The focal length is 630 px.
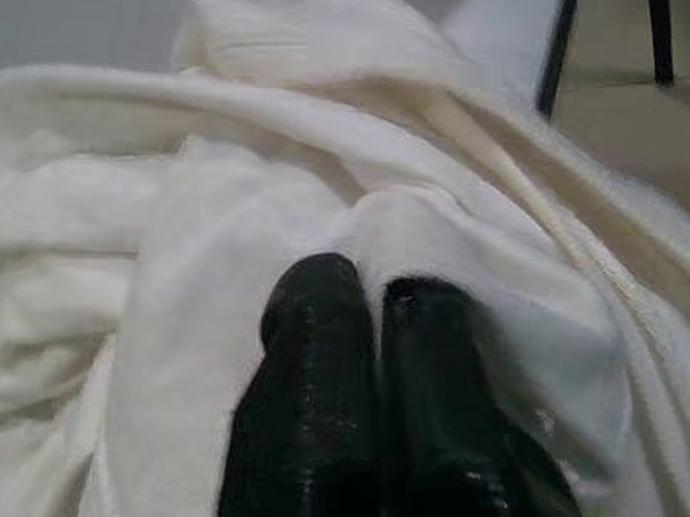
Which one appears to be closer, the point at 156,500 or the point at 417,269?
the point at 417,269

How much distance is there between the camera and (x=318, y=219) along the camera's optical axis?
129 mm

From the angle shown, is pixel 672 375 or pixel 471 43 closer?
pixel 672 375

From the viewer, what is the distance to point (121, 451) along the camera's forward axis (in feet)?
0.385

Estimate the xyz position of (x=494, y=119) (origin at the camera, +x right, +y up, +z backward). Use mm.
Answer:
(32, 30, -133)

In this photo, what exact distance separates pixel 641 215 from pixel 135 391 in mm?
104

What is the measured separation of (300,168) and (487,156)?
0.041 m

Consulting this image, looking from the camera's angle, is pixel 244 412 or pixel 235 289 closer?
pixel 244 412

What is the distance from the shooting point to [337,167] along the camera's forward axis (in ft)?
0.451

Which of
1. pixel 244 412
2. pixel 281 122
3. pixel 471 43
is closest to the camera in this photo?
pixel 244 412

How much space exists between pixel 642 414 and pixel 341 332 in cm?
6.1

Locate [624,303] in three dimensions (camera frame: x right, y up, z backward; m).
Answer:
(0.052, -0.008, -0.119)

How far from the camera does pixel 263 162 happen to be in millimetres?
147

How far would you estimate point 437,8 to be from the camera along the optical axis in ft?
0.760

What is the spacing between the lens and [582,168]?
0.410ft

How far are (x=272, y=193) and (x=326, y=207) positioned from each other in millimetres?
14

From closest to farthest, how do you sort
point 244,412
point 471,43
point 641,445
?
point 244,412 < point 641,445 < point 471,43

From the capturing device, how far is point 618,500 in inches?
3.87

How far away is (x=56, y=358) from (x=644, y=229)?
0.584 ft

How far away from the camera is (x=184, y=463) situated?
110mm

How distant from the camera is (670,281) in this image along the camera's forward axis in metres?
0.121

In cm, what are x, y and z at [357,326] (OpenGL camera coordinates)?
(0.1, -0.8, -7.4)

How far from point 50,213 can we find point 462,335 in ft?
0.562
